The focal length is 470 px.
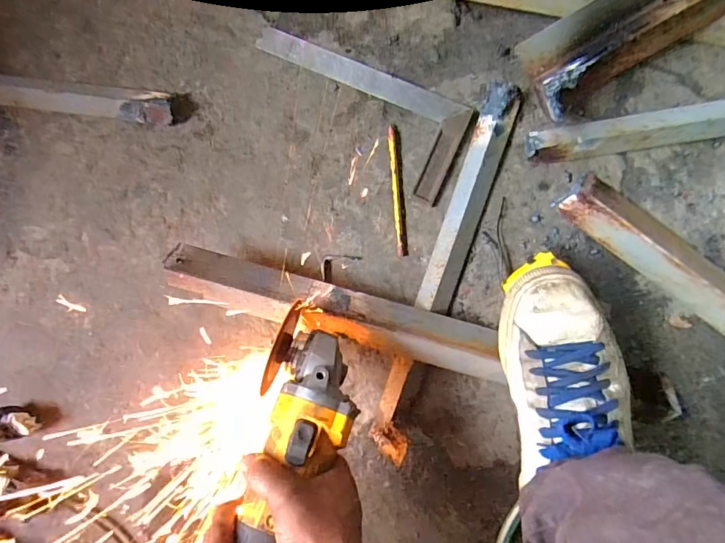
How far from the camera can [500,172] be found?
1.660 ft

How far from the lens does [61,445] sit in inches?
22.40

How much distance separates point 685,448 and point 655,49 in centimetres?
41.9

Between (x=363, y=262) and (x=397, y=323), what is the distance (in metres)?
0.084

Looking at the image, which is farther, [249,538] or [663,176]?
[663,176]

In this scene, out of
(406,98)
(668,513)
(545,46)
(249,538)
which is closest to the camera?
(668,513)

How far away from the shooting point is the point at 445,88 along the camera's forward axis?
20.13 inches

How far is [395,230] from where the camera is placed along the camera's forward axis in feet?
1.688

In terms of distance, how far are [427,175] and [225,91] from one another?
24.6 cm

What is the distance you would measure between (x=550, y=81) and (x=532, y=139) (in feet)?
0.214

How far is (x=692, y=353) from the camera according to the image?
498 mm

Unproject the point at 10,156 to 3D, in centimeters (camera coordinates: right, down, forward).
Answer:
(-41.5, -13.5, 55.1)

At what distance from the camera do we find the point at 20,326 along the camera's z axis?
1.857 feet

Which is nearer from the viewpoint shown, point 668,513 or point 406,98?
point 668,513

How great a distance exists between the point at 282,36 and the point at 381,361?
0.379 m

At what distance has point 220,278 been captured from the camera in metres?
0.469

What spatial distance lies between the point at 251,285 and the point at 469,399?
0.269 m

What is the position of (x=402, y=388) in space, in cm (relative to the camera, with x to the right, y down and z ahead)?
(4.3, 12.8, 50.8)

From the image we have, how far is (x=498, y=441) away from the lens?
20.38 inches

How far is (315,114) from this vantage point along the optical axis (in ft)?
1.704

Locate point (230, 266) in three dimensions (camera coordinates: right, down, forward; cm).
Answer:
(-13.4, -0.6, 47.4)

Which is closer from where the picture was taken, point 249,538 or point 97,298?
point 249,538

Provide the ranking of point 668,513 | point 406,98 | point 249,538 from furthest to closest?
point 406,98, point 249,538, point 668,513
